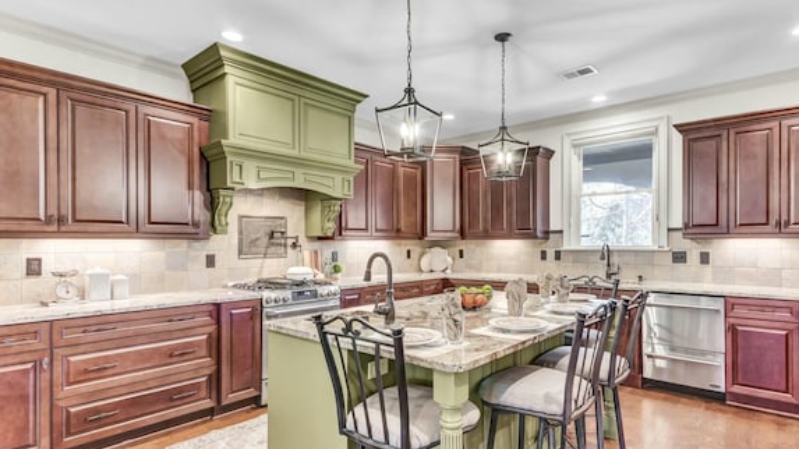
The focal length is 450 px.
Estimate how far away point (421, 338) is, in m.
1.845
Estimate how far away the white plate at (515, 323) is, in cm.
206.6
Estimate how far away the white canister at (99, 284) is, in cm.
313.0
